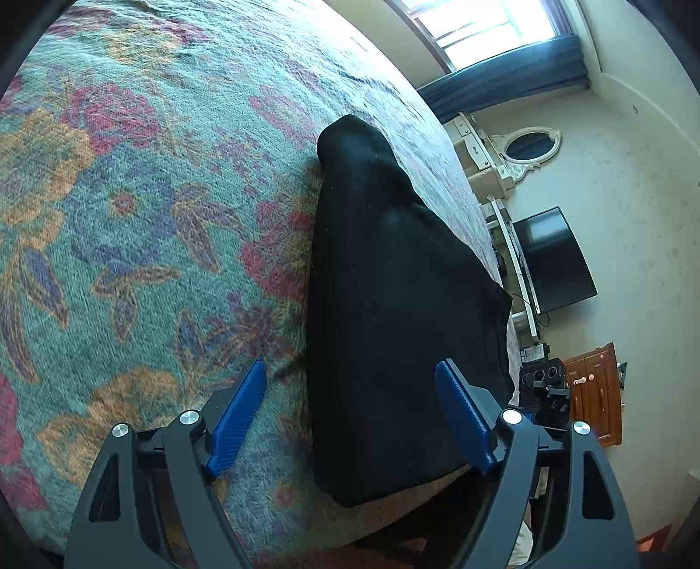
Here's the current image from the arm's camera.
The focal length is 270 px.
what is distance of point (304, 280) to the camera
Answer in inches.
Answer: 5.6 inches
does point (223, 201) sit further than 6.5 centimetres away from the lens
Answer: yes
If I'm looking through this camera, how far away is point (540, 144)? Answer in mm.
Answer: 2159 millimetres
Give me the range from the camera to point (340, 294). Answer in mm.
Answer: 127 millimetres
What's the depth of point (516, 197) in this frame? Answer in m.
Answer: 2.294 metres
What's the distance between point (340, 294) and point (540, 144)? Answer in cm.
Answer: 346.3 centimetres
